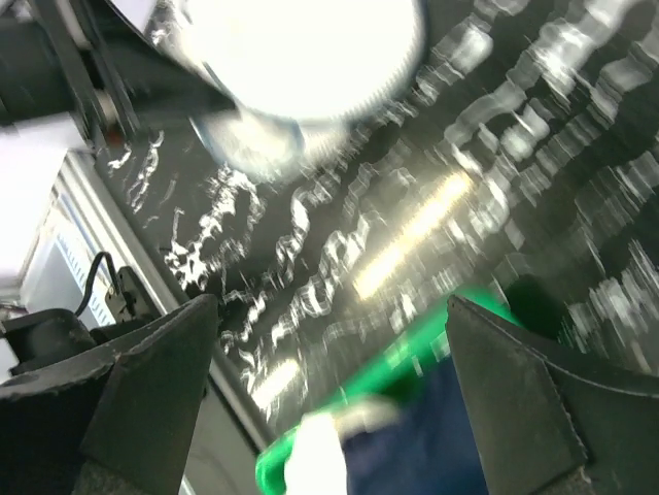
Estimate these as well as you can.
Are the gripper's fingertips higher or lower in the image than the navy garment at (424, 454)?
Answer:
higher
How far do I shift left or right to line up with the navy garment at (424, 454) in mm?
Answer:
55 right
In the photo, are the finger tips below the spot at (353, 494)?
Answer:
no
